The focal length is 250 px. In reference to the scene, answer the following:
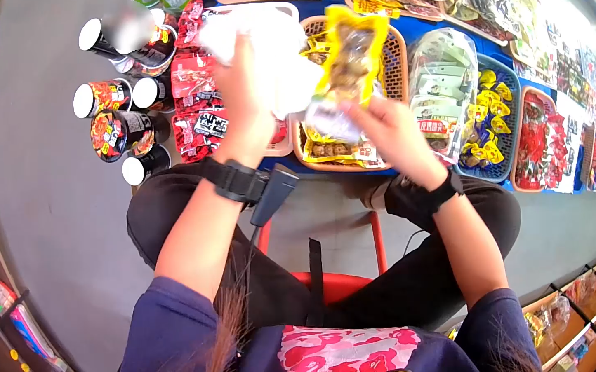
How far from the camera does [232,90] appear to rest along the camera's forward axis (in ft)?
0.728

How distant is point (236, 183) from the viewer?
23.6 centimetres

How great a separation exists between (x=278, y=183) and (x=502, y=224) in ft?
1.070

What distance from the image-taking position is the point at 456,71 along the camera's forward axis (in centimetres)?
45.6

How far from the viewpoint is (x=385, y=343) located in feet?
0.734

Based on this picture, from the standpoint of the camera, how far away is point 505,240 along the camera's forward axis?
0.926 feet

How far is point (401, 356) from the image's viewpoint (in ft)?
0.629

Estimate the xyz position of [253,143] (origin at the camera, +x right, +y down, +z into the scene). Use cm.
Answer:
(-4.3, -4.2, 24.2)

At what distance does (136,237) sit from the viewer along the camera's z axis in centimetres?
26.3

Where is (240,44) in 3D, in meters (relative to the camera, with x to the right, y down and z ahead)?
(-0.056, -0.139, 0.216)

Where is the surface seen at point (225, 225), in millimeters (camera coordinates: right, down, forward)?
(-75, 41, 253)

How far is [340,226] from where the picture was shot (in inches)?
32.75

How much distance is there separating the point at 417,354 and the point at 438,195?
0.562 ft

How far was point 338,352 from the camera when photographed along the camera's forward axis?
0.740ft

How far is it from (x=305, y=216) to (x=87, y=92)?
2.284 feet
